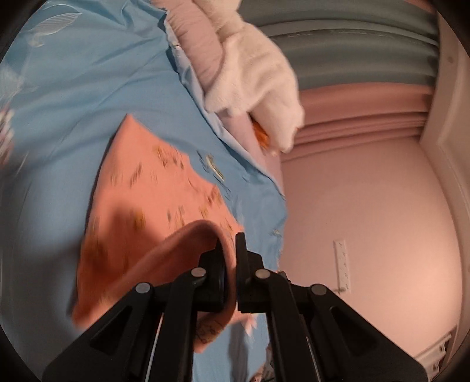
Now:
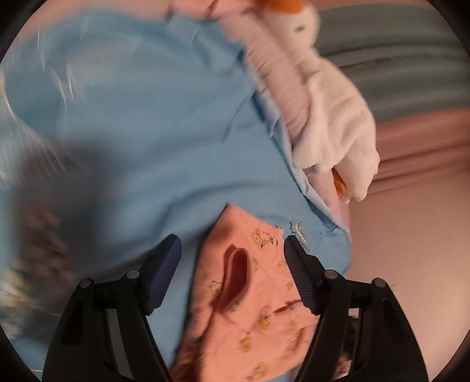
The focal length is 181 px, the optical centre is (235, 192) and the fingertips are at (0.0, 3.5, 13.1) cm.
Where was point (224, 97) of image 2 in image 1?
[137, 49]
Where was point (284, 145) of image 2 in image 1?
[194, 90]
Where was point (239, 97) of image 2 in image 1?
[153, 50]
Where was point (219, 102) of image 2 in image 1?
[132, 52]
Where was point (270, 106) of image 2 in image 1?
[181, 57]
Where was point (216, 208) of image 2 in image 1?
[118, 119]
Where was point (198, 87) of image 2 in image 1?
[117, 41]
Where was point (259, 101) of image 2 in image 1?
[172, 54]
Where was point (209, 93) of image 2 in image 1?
[125, 45]
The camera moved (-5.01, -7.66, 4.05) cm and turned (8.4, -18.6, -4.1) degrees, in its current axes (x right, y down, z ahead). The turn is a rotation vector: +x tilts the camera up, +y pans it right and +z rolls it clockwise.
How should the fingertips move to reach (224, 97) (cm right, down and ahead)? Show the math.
In image 1: (137, 49)
Lens distortion: too large to triangulate
Estimated depth ≈ 20.1 cm
Right of the camera ≈ -1.3 cm
Down from the camera ≈ -11.7 cm
Offset = (right, down, depth) − fingertips = (-1.3, -11.7, 20.1) − (0.0, 3.5, 13.1) = (-1.3, -15.2, 7.0) cm
If I closed now, would that point be between the fingertips? no
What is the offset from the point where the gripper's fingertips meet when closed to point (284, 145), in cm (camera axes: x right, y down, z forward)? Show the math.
In image 1: (194, 90)
Lens distortion: too large to triangulate
Estimated depth ≈ 31.9 cm
Right of the camera ≈ 9.0 cm
Down from the camera ≈ -8.8 cm
Offset = (right, down, depth) − fingertips = (9.0, -8.8, 31.9) − (0.0, 3.5, 13.1) = (9.0, -12.3, 18.8) cm
If I closed now, would that point be between the fingertips? no
